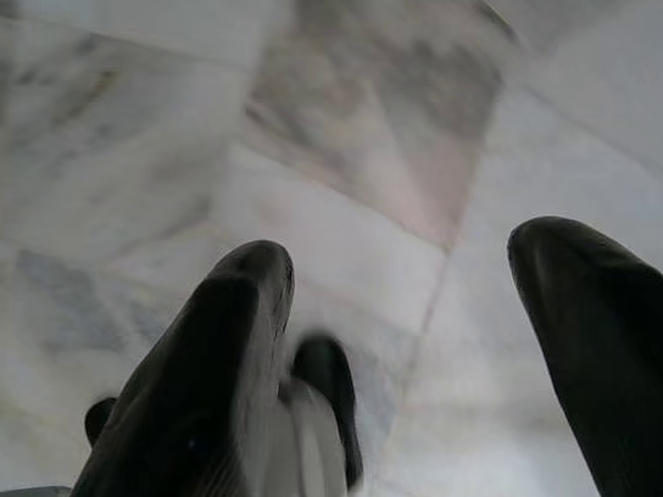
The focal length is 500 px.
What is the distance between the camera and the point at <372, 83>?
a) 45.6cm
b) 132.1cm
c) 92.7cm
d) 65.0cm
d) 65.0cm
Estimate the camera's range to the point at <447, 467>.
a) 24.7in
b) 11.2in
a) 24.7in
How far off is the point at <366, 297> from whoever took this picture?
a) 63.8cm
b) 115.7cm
a) 63.8cm
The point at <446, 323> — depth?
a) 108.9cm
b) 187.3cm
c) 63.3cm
c) 63.3cm
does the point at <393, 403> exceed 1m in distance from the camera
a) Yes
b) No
b) No
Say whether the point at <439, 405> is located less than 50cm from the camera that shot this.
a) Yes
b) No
b) No
